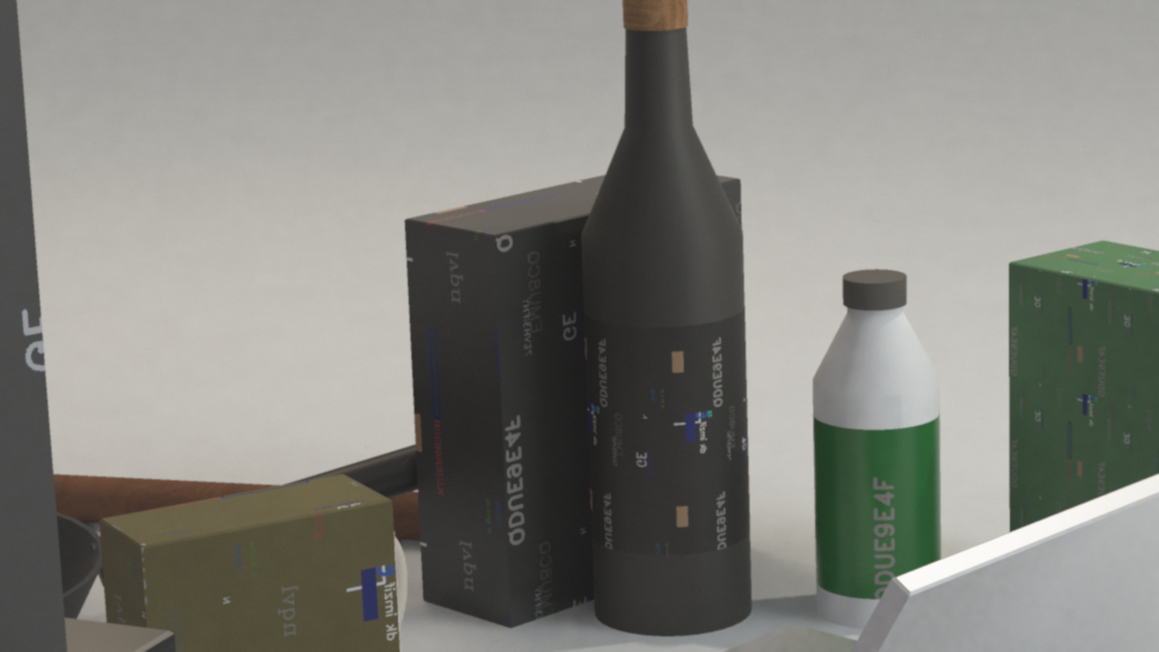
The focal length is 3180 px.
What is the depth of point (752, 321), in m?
2.098
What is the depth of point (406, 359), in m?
2.031
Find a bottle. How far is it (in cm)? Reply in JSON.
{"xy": [665, 359], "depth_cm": 146.5}
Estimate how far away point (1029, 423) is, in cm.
149.8
